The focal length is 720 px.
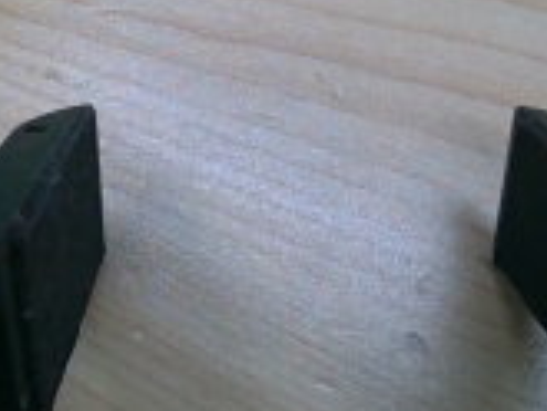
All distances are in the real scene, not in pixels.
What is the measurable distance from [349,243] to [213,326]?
0.023m

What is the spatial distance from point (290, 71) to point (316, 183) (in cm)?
2.1

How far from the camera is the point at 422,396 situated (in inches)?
3.95

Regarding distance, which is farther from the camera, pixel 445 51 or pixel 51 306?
pixel 445 51

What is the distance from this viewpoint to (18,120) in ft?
0.375

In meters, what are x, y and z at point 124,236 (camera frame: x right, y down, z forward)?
(-0.022, 0.005, 0.107)

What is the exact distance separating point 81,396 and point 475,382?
0.174 ft

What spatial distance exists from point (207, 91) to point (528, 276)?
0.057 m

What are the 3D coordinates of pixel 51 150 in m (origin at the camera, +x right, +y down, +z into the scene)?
(-0.025, -0.006, 0.080)

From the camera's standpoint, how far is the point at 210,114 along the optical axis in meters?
0.116

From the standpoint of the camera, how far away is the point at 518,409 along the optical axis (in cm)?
10.0

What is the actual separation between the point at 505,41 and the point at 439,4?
0.013m

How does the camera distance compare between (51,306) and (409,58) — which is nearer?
(51,306)

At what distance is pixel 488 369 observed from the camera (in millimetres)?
102

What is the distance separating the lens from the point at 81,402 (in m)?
0.098

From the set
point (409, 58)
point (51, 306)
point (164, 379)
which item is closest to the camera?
point (51, 306)

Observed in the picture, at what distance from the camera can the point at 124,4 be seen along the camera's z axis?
125 millimetres

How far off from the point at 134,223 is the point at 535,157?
0.187 ft

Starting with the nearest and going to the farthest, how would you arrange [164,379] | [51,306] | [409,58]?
[51,306] < [164,379] < [409,58]

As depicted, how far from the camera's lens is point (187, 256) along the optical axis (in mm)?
107

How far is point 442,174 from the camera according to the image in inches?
4.48

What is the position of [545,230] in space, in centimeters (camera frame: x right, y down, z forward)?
(3.1, 0.3, 8.6)
